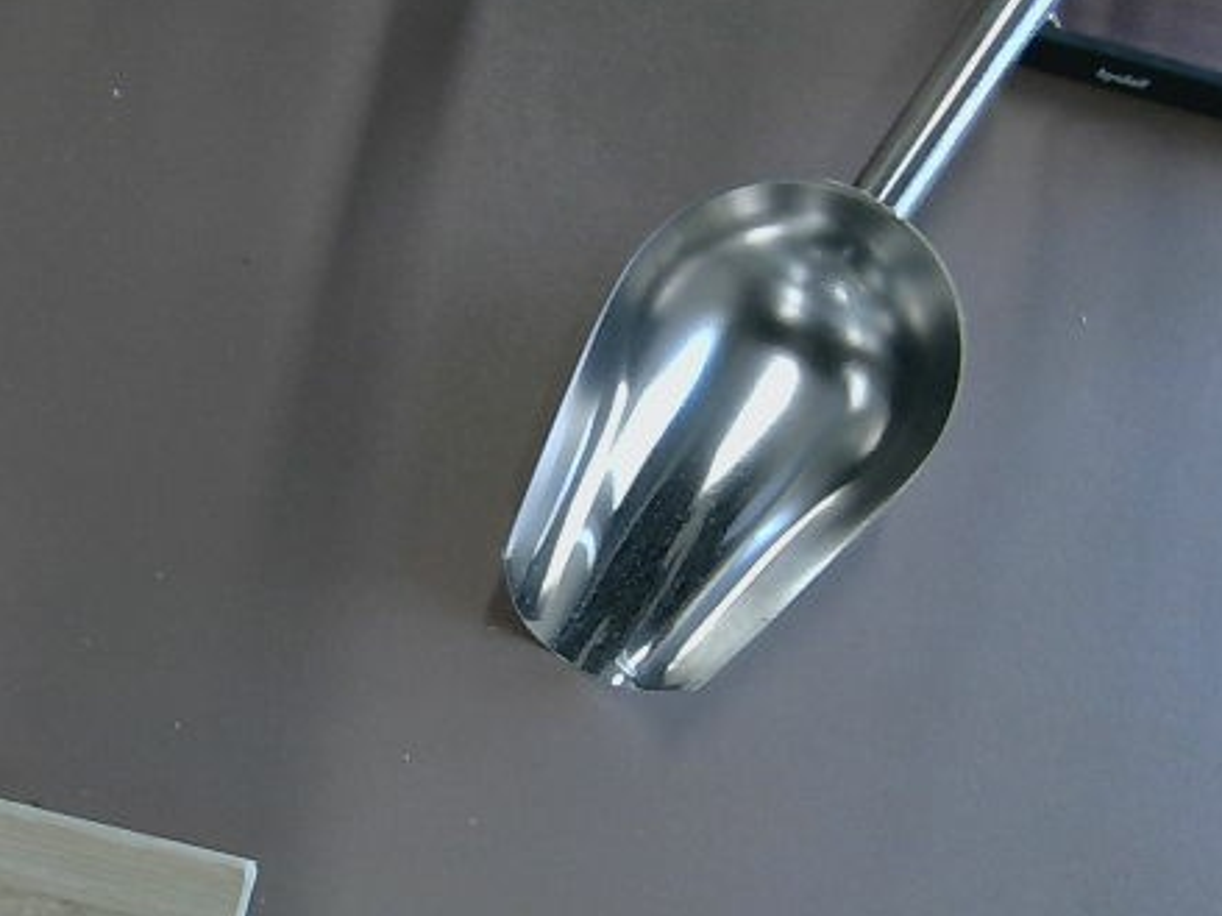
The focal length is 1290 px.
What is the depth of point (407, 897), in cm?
37.1
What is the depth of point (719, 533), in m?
0.358
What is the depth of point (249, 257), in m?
0.385
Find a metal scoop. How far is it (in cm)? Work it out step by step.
Position in the image: (736, 441)
Opposite edges: (664, 225), (962, 363)
Span in the image = √((962 − 664)² + (363 − 225)²) = 328 px
True span ≈ 8.8 cm
Depth = focal length × true span / span in the image = 1290 × 8.8 / 328 = 34.6 cm
